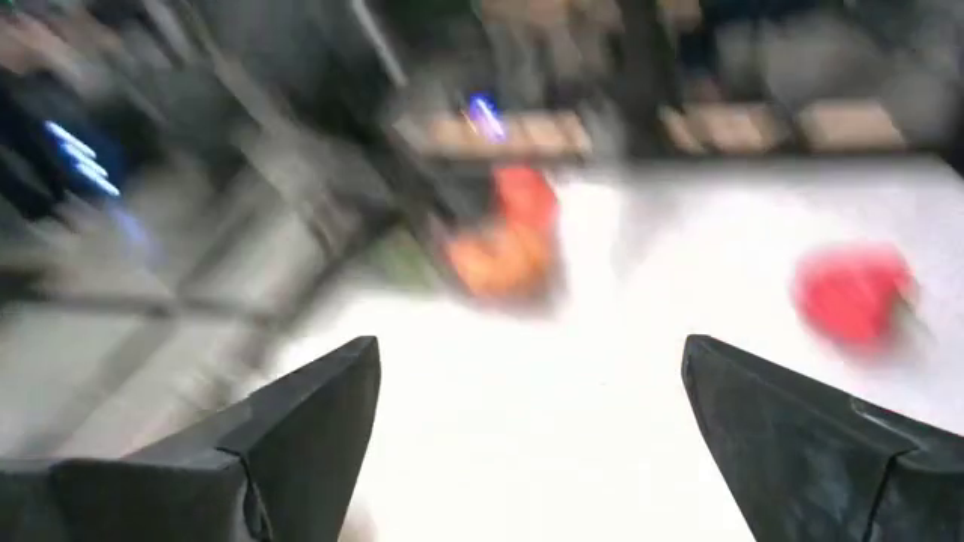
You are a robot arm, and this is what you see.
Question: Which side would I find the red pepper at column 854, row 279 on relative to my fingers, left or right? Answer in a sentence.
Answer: In the photo, the red pepper at column 854, row 279 is found to the right of the gripper.

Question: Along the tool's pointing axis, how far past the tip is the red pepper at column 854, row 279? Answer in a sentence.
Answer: The along-axis distance from the fingertips to the red pepper at column 854, row 279 works out to 26.8 centimeters.

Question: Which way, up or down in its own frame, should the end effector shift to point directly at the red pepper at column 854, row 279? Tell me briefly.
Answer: Move the gripper down.

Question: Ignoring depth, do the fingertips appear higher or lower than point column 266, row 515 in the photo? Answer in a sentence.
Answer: In the photo, the fingertips appear higher than point column 266, row 515.

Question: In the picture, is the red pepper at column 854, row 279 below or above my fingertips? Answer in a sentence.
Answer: The red pepper at column 854, row 279 appears above the fingertips in the picture.

